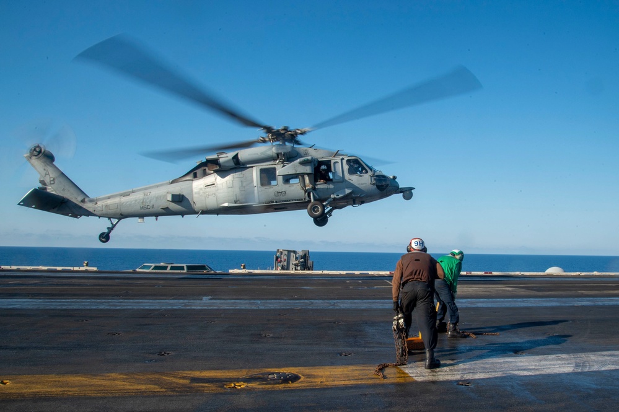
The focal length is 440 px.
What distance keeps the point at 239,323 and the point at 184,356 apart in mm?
2482

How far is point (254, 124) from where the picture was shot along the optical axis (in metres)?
17.6

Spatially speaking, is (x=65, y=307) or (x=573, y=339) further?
(x=65, y=307)

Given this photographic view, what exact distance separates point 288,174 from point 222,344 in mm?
13739

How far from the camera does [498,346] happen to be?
733 cm

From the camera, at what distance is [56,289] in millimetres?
14266

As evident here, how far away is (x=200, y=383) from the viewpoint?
5.27m

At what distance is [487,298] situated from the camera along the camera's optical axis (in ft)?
44.3

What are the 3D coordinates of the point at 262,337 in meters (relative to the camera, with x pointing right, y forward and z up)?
(-0.83, 7.69, -2.32)

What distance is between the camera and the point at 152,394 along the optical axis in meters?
4.87

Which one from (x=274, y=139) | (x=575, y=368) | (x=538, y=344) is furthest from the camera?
(x=274, y=139)

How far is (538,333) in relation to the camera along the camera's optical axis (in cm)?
845

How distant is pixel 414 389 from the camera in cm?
509

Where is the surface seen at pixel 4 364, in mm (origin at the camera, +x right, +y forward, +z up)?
(-4137, 5910, -2148)

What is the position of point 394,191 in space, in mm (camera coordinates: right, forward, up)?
(4145, 21312, 696)

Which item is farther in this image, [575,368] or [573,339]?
[573,339]

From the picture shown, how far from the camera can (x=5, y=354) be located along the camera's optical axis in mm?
6395

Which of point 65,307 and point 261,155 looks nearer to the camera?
point 65,307

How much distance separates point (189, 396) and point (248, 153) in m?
16.2

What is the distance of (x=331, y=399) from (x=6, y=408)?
131 inches

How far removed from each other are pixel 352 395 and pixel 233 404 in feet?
4.32

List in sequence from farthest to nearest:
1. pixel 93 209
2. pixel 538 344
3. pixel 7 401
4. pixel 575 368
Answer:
pixel 93 209, pixel 538 344, pixel 575 368, pixel 7 401

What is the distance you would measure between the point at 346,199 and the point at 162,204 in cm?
921
